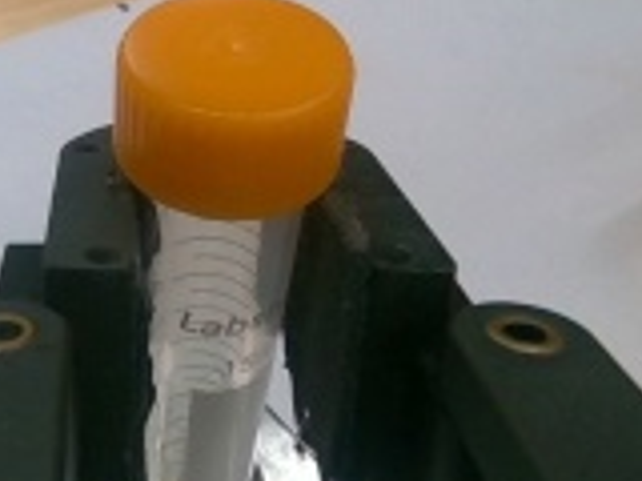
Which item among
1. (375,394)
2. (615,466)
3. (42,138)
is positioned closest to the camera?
(615,466)

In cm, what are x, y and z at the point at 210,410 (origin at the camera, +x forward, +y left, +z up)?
(9.5, 1.2, -1.8)

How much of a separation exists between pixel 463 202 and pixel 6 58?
0.551 feet

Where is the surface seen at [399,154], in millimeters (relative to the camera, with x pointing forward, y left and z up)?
(311, -25, 30)

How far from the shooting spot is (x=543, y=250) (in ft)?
0.963

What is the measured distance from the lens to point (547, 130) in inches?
13.34

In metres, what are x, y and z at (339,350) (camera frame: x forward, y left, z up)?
(0.085, -0.001, -0.010)

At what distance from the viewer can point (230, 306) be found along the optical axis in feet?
0.297

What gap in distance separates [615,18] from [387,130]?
145 mm

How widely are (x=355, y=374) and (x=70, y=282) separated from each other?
2.7 centimetres

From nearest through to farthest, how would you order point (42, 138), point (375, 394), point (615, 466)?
1. point (615, 466)
2. point (375, 394)
3. point (42, 138)

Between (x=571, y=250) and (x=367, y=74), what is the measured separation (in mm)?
99

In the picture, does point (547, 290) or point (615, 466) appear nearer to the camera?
point (615, 466)

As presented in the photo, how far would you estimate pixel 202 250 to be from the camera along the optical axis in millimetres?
88

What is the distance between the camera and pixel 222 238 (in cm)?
8.8

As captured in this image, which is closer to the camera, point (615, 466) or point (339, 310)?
point (615, 466)

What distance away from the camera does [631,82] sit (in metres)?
0.372

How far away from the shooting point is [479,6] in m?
0.393

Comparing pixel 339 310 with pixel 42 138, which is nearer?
pixel 339 310

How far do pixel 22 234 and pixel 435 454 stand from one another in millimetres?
193

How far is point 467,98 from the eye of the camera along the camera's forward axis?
1.124ft

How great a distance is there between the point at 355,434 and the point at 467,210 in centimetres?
21.9

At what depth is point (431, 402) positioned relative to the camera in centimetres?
8.4
